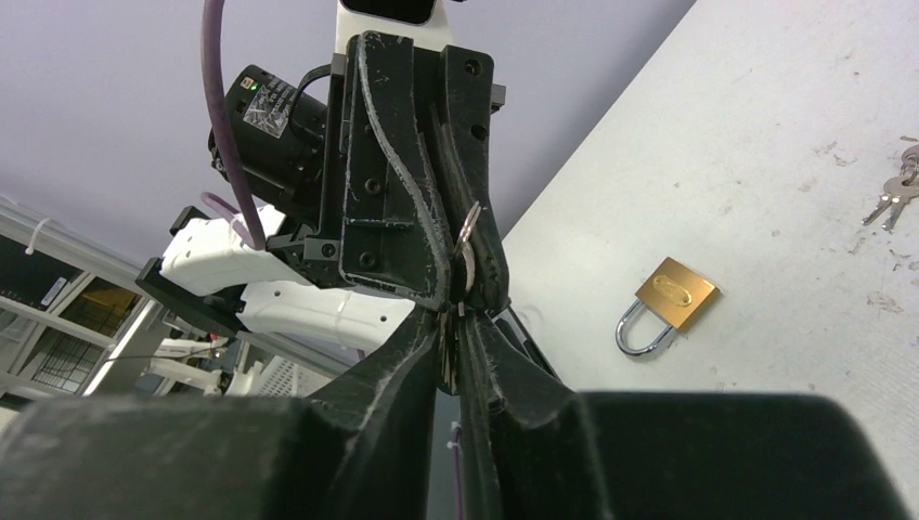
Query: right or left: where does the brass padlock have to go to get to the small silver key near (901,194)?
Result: Right
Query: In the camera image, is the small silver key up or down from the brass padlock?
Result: Up
